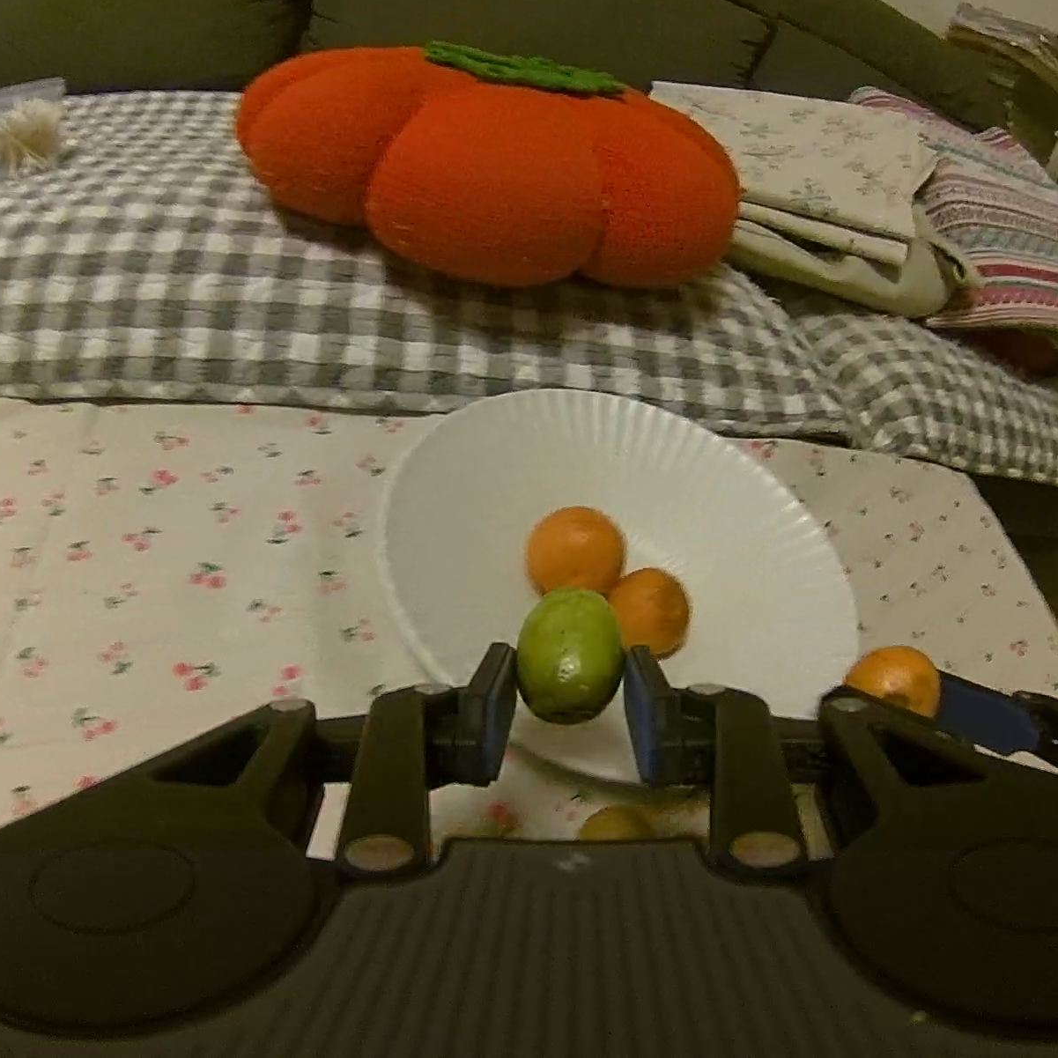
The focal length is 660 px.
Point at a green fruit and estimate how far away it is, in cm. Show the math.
Position in the image: (567, 650)
Endpoints: (569, 589), (569, 723)
Size in the image = 723 - 589 = 134 px
True size ≈ 3.2 cm
Depth = focal length × true size / size in the image = 660 × 3.2 / 134 = 15.8 cm
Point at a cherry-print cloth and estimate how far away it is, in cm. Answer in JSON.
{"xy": [97, 587], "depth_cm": 22.4}
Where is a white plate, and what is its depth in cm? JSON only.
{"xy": [694, 506], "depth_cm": 33.4}
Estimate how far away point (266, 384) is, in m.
0.31
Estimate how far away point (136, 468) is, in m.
0.27
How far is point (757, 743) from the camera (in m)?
0.09
